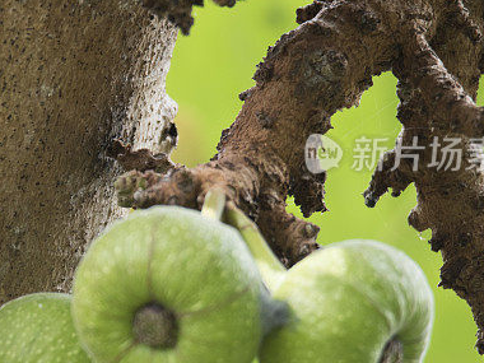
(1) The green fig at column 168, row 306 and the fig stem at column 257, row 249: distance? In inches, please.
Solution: 1.2 inches.
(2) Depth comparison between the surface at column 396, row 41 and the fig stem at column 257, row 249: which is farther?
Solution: The surface at column 396, row 41.
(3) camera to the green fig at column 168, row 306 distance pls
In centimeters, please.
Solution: 28.7 centimeters.
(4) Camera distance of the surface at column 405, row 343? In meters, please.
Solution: 0.304 meters.
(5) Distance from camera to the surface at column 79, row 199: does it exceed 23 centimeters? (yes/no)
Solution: Yes.
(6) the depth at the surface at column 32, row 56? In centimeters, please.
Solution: 36.5 centimeters.
